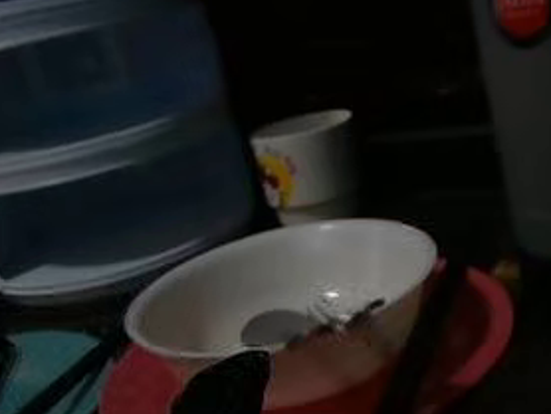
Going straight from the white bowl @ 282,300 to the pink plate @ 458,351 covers 12.3 cm.
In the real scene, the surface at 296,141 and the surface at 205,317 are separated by 20.9 cm, point to point.
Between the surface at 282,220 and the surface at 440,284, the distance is 25.4 cm.
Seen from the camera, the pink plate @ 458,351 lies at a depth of 34.2 cm.
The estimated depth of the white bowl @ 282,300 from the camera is 43.8 cm.
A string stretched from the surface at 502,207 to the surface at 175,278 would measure 26.0 cm.
